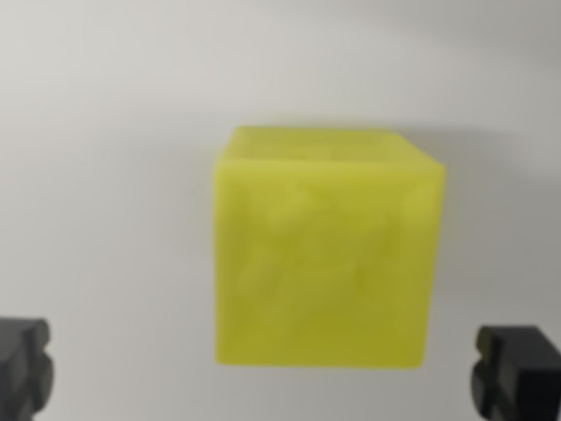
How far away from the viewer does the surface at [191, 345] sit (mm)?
197 mm.
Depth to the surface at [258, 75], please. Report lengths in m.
0.168 m.
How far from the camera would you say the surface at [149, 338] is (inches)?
7.7 in.
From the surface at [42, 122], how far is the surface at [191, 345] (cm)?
9.3 cm.
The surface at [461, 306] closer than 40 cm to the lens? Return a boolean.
True
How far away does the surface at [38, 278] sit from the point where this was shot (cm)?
18.8 cm.
